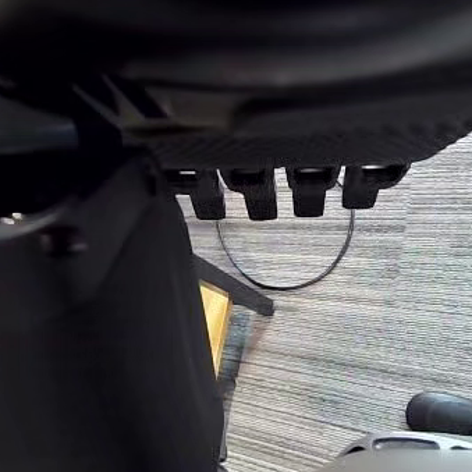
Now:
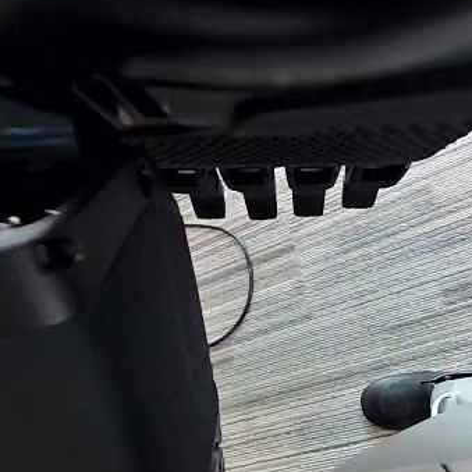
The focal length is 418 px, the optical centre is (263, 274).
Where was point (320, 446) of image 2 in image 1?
[350, 425]
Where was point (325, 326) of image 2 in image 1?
[402, 319]
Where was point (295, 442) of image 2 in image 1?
[327, 411]
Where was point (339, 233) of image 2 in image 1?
[457, 234]
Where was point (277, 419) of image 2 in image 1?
[318, 384]
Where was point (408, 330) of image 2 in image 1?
out of view
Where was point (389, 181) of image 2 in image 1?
on the gripper
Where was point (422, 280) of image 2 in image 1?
out of view
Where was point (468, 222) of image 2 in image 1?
out of view
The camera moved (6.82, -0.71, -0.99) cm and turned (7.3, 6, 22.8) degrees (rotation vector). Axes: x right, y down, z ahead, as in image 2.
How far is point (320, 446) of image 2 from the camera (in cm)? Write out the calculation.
Same point in image 1: (350, 425)
Lens distortion: small
Corrected for the turn = (350, 425) rotated by (-7.3, -6, -22.8) degrees = (373, 443)
Parallax in x = 373 - 320 = 53 px
Pixels from centre = 373 - 263 = 110 px
Depth = (focal length * move right - pixels from centre * move ahead) / parallax = (418 * 6.82 - 110 * (-0.99)) / 53 = (2850.76 - (-108.9)) / 53 = 2959.66 / 53 = 55.8 cm
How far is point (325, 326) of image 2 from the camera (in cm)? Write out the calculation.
Same point in image 1: (402, 319)
Lens distortion: small
Corrected for the turn = (402, 319) rotated by (-7.3, -6, -22.8) degrees = (374, 322)
Parallax in x = 374 - 325 = 49 px
Pixels from centre = 374 - 263 = 111 px
Depth = (focal length * move right - pixels from centre * move ahead) / parallax = (418 * 6.82 - 111 * (-0.99)) / 49 = (2850.76 - (-109.89)) / 49 = 2960.65 / 49 = 60.4 cm
